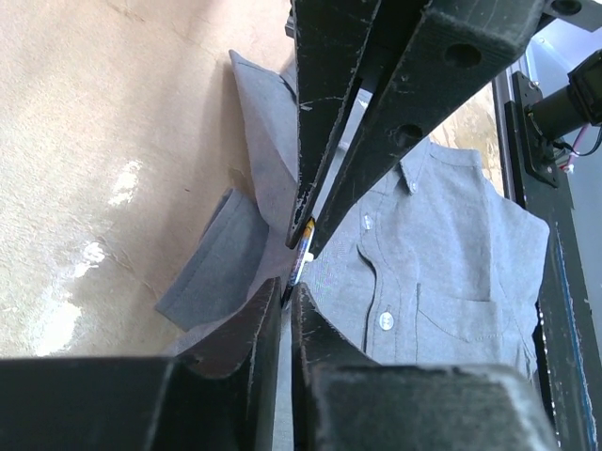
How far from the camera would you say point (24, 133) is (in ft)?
0.642

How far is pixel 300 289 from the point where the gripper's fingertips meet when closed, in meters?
0.020

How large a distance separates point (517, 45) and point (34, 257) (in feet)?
0.705

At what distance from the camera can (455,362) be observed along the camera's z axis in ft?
0.993

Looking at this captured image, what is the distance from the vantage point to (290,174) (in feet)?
0.773

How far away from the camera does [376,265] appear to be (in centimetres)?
27.7

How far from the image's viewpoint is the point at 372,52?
0.099 metres

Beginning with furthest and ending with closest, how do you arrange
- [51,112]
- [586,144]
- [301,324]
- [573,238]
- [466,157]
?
[586,144], [573,238], [466,157], [51,112], [301,324]

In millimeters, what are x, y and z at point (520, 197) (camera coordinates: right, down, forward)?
(280, -40, 476)

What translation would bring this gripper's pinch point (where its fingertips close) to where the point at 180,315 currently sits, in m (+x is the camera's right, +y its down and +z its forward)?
(-0.062, 0.024, 0.054)

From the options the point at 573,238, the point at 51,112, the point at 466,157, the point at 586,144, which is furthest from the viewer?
the point at 586,144

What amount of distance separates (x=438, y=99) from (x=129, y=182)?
18.6 centimetres

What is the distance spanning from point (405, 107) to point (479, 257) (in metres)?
0.299

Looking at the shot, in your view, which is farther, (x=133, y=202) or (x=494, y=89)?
(x=494, y=89)

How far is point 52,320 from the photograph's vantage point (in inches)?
6.96

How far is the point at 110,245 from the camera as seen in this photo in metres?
0.201

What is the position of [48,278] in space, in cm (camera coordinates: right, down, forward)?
(-12.9, 2.5, 18.1)

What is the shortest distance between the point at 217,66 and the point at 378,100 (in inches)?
8.48

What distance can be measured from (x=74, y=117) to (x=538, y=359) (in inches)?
18.55

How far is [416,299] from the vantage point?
0.998ft

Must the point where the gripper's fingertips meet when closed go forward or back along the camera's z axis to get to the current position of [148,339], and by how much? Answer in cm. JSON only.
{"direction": "forward", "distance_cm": 4.8}

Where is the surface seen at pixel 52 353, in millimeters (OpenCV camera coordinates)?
(-122, 60, 173)

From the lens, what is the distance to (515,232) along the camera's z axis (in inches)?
16.09

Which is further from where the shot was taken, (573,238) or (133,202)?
(573,238)

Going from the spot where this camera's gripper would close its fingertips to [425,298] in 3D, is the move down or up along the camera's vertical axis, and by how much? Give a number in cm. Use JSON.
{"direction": "down", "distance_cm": 3.5}

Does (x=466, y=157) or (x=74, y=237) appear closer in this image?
(x=74, y=237)

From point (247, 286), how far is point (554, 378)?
0.364 m
